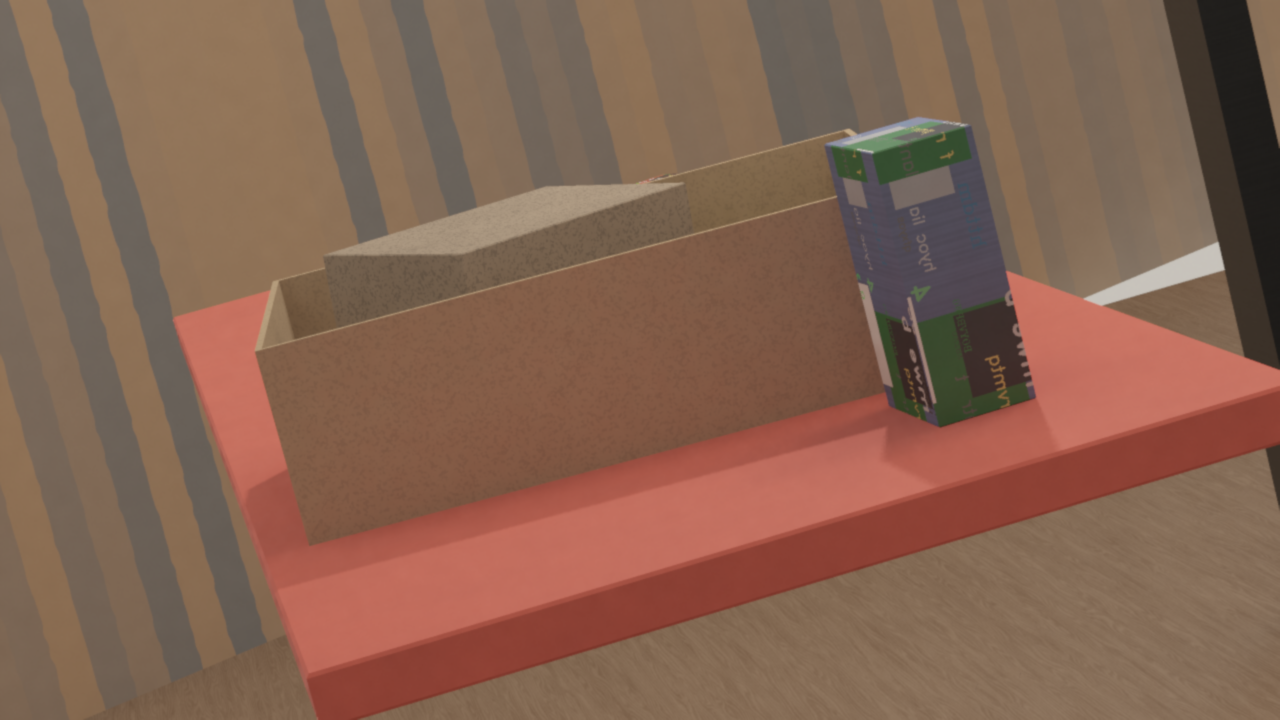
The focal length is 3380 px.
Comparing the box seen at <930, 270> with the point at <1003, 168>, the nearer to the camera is the box seen at <930, 270>.
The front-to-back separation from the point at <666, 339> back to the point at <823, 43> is 4.47 m.
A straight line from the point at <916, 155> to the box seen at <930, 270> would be 0.06 m long.
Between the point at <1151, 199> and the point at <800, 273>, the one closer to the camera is the point at <800, 273>.
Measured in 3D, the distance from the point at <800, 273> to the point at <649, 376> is 0.11 m.
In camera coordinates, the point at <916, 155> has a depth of 1.84 m.
